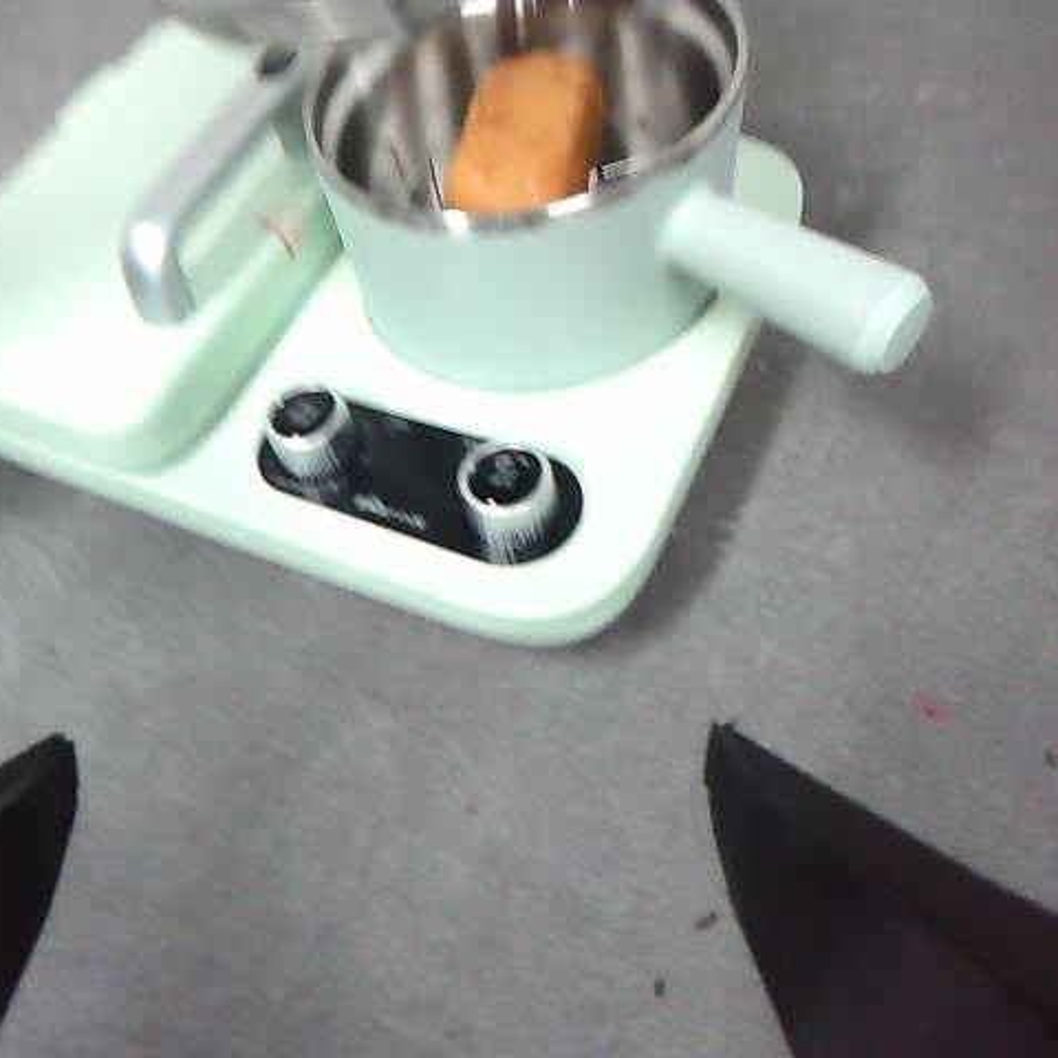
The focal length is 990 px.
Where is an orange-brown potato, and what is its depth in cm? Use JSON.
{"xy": [525, 133], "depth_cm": 35.0}
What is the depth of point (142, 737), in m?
0.404
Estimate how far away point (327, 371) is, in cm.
42.1
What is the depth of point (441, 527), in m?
0.363
